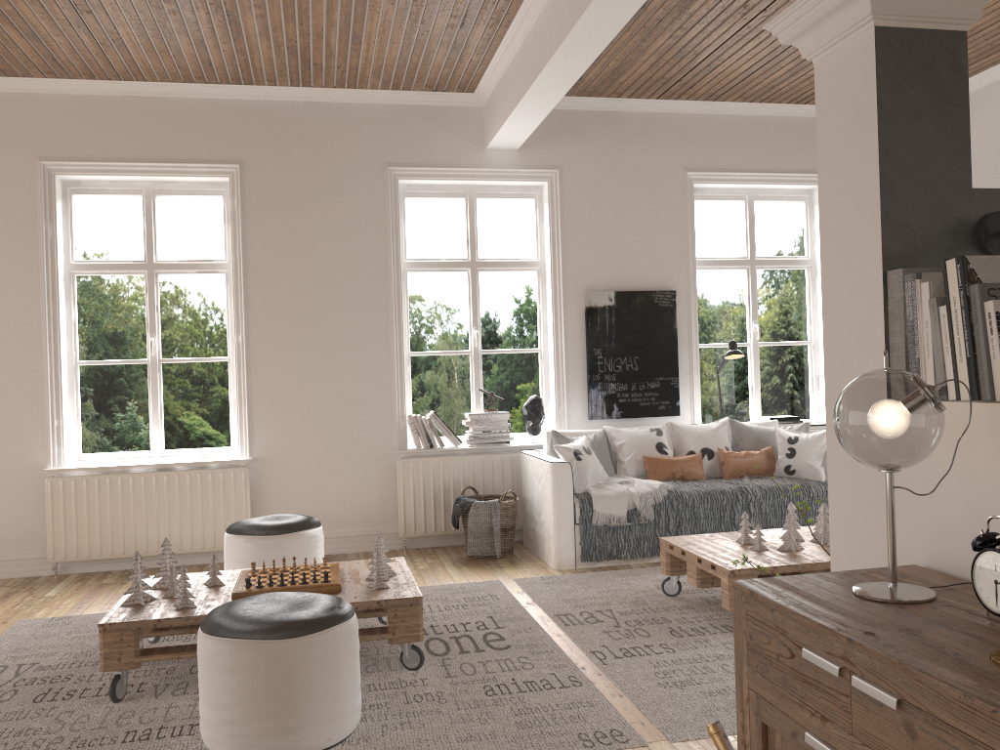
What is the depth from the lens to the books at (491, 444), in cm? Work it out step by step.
Opposite edges: (467, 444), (509, 443)
Actual size across the view ~ 29.7 cm
Apparent size = sqrt((509 - 467)**2 + (444 - 443)**2) = 42 px
Focal length ~ 870 px
Depth = focal length * actual size / apparent size = 870 * 29.7 / 42 = 615.2 cm
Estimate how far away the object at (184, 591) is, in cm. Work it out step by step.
Opposite edges: (181, 566), (192, 608)
Actual size across the view ~ 16.6 cm
Apparent size = sqrt((192 - 181)**2 + (608 - 566)**2) = 43 px
Depth = focal length * actual size / apparent size = 870 * 16.6 / 43 = 335.9 cm
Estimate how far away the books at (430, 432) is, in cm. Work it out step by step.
Opposite edges: (424, 416), (436, 447)
Actual size across the view ~ 23.5 cm
Apparent size = sqrt((436 - 424)**2 + (447 - 416)**2) = 33 px
Depth = focal length * actual size / apparent size = 870 * 23.5 / 33 = 619.5 cm
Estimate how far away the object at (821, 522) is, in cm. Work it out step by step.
Opposite edges: (823, 503), (825, 548)
Actual size across the view ~ 21.8 cm
Apparent size = sqrt((825 - 823)**2 + (548 - 503)**2) = 45 px
Depth = focal length * actual size / apparent size = 870 * 21.8 / 45 = 421.5 cm
